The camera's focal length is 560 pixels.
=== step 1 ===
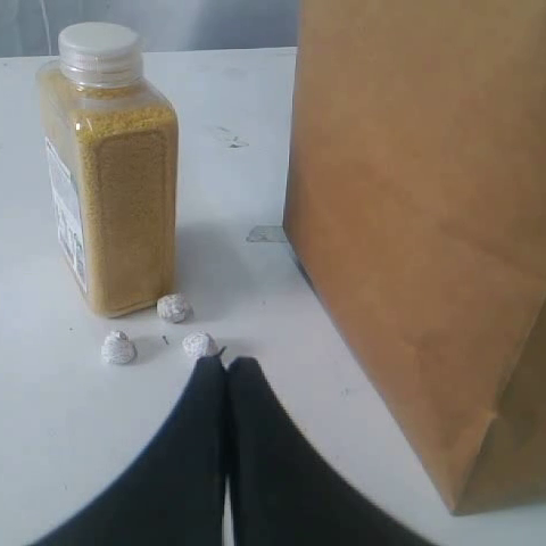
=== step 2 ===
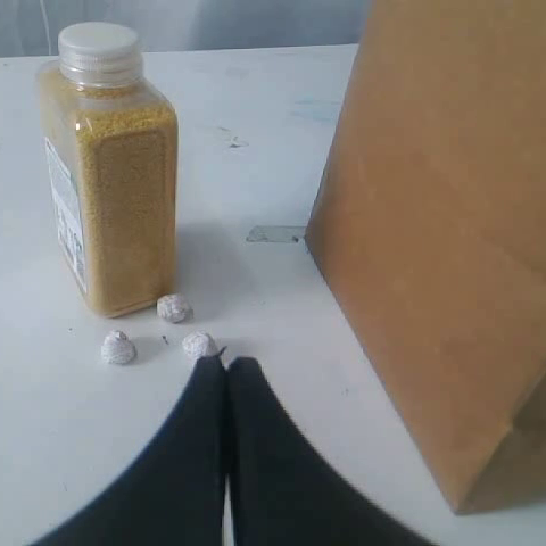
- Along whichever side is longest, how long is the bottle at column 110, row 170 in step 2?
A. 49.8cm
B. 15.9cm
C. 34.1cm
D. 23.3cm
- B
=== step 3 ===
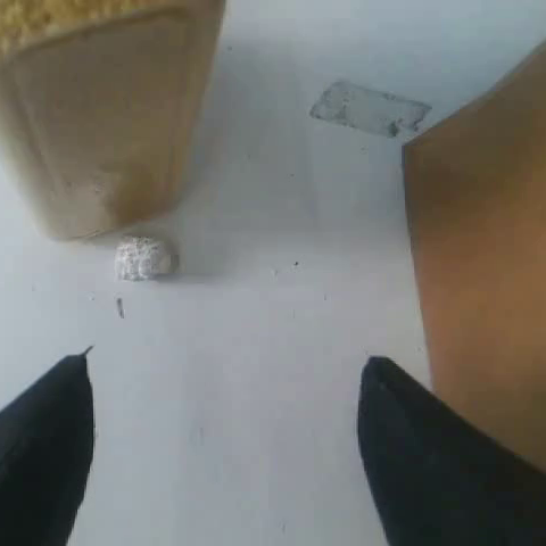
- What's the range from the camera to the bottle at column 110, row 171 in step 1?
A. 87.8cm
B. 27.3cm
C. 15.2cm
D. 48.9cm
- B
